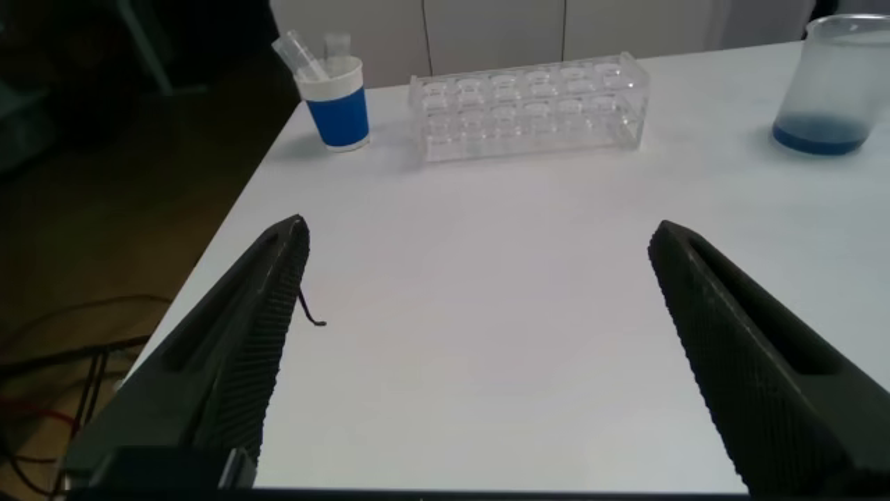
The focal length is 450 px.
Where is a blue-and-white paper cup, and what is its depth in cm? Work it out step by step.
Pixel: (331, 96)
Edge pixels: (331, 79), (357, 146)
Size in the image = sqrt((357 - 331)^2 + (146 - 79)^2) = 72 px
Real size ≈ 8.4 cm
Depth = focal length * real size / size in the image = 450 * 8.4 / 72 = 52.5 cm
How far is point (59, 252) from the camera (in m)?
1.855
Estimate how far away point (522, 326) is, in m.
0.318
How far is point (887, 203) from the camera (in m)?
0.361
